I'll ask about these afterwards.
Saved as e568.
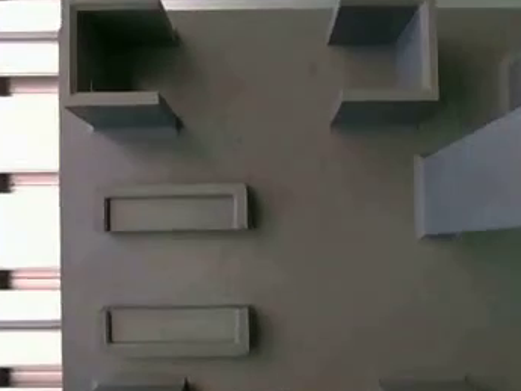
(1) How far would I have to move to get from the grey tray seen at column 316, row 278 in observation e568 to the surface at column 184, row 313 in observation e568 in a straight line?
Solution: Around 2.1 in
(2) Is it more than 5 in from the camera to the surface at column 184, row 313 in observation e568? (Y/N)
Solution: Y
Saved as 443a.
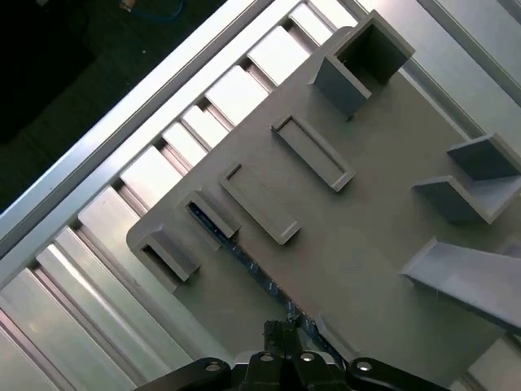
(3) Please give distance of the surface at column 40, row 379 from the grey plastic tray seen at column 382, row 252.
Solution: Around 9.5 in
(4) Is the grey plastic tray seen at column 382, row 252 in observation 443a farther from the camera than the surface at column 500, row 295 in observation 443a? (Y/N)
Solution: Y
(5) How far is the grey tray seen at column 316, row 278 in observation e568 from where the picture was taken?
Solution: Around 9.2 in
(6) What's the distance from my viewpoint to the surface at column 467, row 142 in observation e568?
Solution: Around 7.0 in
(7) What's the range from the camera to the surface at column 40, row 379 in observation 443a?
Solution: Around 8.4 in
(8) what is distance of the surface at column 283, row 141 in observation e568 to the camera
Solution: Around 9.4 in
